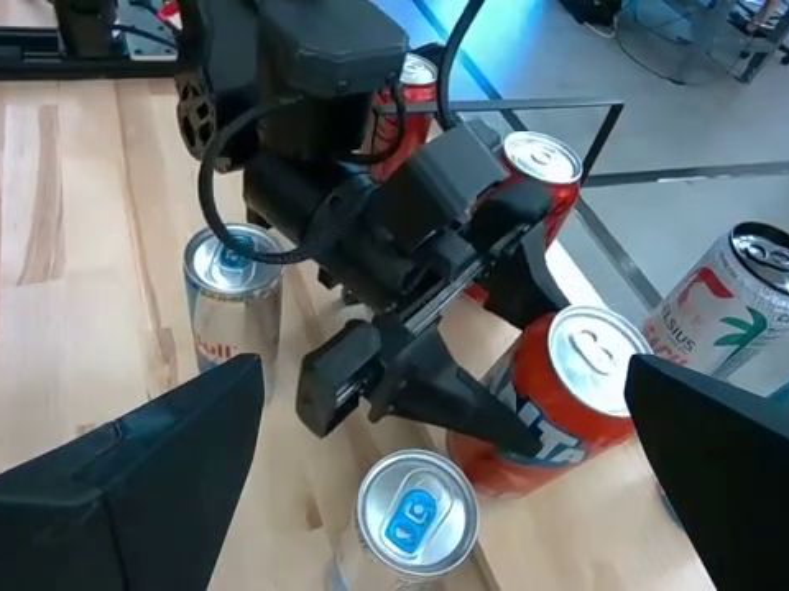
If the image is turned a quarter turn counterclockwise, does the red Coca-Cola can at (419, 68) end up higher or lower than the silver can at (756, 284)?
lower
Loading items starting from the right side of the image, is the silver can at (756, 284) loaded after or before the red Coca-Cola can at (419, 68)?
before
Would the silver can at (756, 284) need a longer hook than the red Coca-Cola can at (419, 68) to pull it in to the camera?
no
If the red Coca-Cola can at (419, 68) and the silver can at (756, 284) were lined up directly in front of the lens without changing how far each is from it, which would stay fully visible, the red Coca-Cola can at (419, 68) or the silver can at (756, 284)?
the silver can
